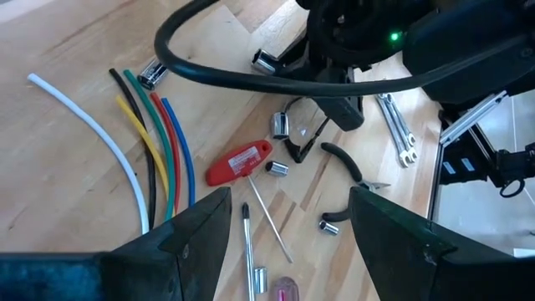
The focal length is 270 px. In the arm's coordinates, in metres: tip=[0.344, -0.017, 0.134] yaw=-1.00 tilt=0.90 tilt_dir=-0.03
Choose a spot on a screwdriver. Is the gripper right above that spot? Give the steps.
Screwdriver: at (235, 165)
Spot straight below the gripper: (181, 226)
Offset right in the image ≈ 0.038 m
Offset up in the image ≈ 0.054 m
Image right, in the arm's axes = (cos(yaw), sin(yaw)) = (cos(-1.00), sin(-1.00)) = (0.540, -0.841)
Image up, in the arm's axes = (-sin(yaw), cos(yaw)) = (0.841, 0.540)
Move = offset right × image right + offset up × image up = 0.038 × (0.540, -0.841) + 0.054 × (0.841, 0.540) = (0.066, -0.003) m
Target = tip + move = (0.344, -0.017) + (0.066, -0.003) = (0.410, -0.020) m
Distance to move = √(0.066² + (-0.003)²) = 0.066 m
Lined up (within 0.02 m)? 0.066 ≥ 0.02, so no
